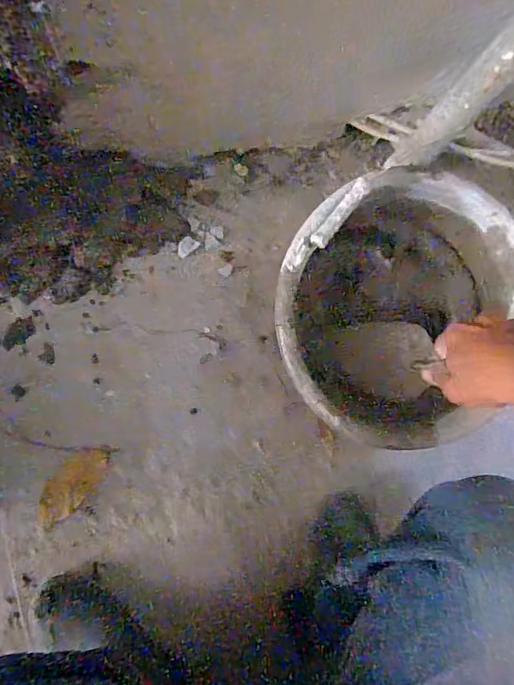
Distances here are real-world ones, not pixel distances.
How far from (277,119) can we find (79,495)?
0.602 metres

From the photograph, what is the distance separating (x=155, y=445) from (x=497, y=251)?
0.500m

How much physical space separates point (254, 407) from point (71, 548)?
31.9 centimetres

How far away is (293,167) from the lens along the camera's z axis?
713 mm

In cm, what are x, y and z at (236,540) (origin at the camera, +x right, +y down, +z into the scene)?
(-3.0, 27.5, 63.3)

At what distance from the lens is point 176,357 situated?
0.670 m

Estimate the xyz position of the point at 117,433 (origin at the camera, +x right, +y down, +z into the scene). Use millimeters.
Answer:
(-203, 133, 660)

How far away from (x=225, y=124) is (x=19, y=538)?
2.101ft

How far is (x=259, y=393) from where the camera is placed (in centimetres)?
68.5

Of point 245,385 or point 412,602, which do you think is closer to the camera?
point 412,602

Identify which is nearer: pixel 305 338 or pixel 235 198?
pixel 305 338

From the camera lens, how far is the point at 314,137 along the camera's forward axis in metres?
0.703

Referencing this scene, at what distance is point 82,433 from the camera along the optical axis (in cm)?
65.3

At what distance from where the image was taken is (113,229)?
0.654 metres

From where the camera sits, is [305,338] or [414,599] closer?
[414,599]

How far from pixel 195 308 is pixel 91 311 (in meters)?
0.146

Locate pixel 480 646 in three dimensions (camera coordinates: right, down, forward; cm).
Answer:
(20.4, 28.1, 42.3)

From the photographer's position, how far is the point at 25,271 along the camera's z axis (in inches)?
25.10

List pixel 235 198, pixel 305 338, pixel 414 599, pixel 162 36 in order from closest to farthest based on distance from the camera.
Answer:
pixel 414 599 → pixel 305 338 → pixel 162 36 → pixel 235 198

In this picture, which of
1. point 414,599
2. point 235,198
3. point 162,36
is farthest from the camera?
point 235,198

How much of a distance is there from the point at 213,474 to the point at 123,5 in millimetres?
603

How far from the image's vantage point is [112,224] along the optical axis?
25.70 inches

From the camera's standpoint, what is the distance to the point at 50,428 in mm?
649
